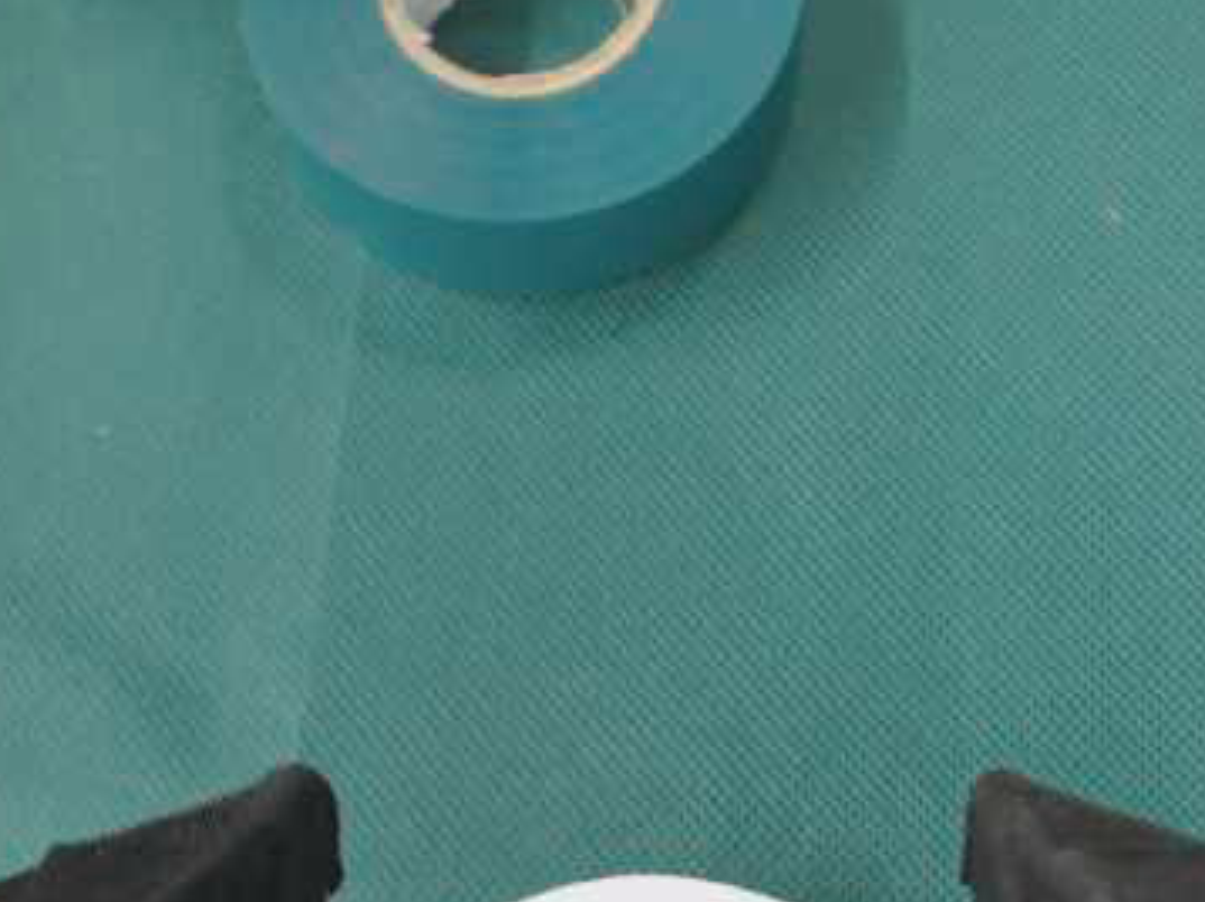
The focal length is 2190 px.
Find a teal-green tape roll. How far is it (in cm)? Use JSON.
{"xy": [583, 173], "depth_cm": 26.8}
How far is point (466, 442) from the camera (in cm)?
27.8
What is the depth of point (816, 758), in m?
0.262
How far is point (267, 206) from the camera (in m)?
0.290
